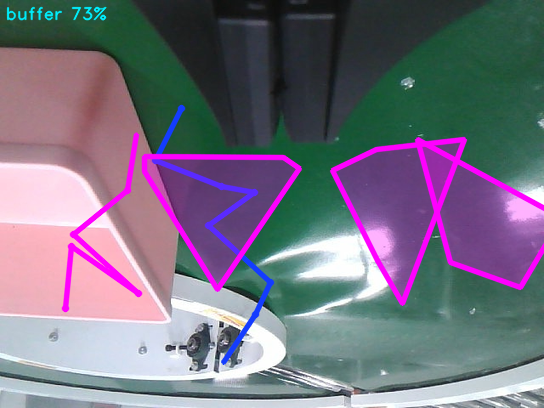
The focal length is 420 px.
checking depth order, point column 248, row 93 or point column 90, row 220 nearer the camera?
Point column 248, row 93 is in front.
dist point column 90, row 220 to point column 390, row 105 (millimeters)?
That's roughly 320 millimeters.
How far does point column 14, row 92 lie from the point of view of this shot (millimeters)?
Somewhere near 234 millimeters.
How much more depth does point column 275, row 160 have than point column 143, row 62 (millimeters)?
Close to 79 millimeters.
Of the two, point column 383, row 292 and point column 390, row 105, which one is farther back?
That's point column 383, row 292.
